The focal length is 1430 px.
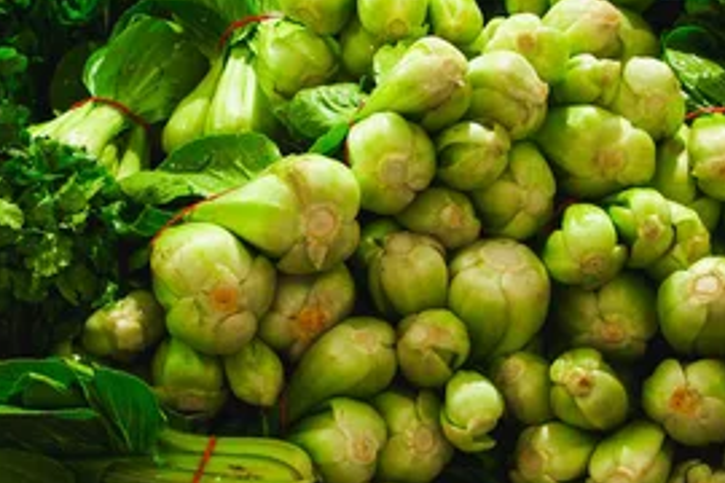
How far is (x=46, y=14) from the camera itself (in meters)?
2.41

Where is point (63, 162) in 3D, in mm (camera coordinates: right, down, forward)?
(-409, -108, 1933)

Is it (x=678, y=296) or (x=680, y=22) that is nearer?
(x=678, y=296)

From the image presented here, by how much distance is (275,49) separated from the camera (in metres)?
2.07

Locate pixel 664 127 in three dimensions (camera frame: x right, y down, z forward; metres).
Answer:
(0.41, -0.16, 1.99)

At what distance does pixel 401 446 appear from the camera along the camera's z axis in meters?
1.84

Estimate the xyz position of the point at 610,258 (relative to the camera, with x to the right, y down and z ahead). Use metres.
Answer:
(0.32, 0.02, 1.88)

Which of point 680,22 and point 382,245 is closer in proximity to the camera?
point 382,245

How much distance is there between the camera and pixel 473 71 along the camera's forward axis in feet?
6.12

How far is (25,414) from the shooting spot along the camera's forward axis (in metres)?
1.70

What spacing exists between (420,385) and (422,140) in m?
0.32

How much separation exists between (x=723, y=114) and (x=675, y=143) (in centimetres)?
12

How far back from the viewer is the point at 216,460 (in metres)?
1.78

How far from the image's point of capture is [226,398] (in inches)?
74.6

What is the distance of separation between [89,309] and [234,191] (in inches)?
10.0

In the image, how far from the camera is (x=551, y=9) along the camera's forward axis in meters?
2.09

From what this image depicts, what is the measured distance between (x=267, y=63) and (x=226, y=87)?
0.27ft

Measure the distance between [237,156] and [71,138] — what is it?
1.07ft

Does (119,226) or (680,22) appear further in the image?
(680,22)

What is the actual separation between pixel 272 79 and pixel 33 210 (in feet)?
1.40

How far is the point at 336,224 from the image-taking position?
181 centimetres
